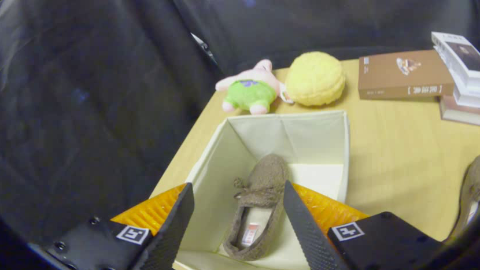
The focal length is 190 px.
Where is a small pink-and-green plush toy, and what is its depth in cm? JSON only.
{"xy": [254, 87], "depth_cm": 50.6}
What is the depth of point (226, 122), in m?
0.322
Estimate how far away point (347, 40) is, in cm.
64.4
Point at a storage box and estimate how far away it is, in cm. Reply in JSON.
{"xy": [305, 137], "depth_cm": 28.7}
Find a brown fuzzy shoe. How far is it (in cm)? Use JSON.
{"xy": [259, 196], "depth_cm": 28.3}
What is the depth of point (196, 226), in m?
0.236
